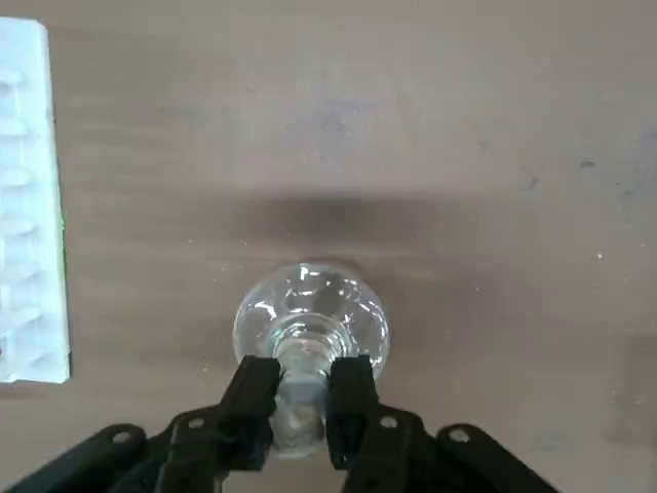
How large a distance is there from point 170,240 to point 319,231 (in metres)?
0.092

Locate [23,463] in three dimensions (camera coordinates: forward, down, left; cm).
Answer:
(28.1, 15.1, 21.9)

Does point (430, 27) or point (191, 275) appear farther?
point (191, 275)

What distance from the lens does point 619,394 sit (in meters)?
0.263

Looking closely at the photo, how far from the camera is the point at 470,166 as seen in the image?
232mm

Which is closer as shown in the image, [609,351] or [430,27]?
[430,27]

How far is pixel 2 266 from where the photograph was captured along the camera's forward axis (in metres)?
0.245

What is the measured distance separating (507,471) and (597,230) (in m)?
0.208

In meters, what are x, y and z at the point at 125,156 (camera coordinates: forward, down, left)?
(0.234, -0.056, 0.122)

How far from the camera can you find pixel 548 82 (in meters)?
0.221

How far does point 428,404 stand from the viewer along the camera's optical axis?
266 millimetres

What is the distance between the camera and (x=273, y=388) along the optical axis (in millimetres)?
120

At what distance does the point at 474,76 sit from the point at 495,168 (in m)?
0.053

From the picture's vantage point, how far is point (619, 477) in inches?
10.88

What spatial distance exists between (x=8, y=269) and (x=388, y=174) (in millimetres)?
242

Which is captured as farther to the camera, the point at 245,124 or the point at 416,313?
the point at 416,313

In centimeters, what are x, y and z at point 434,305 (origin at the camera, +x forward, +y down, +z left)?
(25.1, 3.5, -6.5)

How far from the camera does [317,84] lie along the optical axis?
224 millimetres

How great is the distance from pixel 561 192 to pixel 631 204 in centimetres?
4.4

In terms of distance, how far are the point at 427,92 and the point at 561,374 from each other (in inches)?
7.87

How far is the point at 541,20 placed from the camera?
0.704 ft
